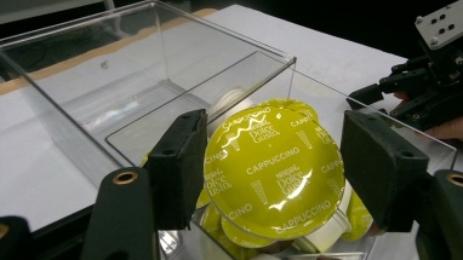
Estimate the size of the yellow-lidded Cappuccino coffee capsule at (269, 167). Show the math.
Physical size ≈ 4.5 cm
Endpoints: (236, 113), (310, 232)
Size in pixels = √((310 - 236)² + (232 - 113)²) = 140 px
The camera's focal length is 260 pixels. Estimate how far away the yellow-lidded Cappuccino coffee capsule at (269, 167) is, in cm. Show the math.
Distance from the camera = focal length × physical size / size in pixels = 260 × 4.5 / 140 = 8.4 cm
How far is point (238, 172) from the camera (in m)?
0.08
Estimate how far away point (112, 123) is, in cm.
30.6
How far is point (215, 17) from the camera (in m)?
0.56
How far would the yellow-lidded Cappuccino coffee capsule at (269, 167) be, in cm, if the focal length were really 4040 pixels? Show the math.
Distance from the camera = focal length × physical size / size in pixels = 4040 × 4.5 / 140 = 129.9 cm
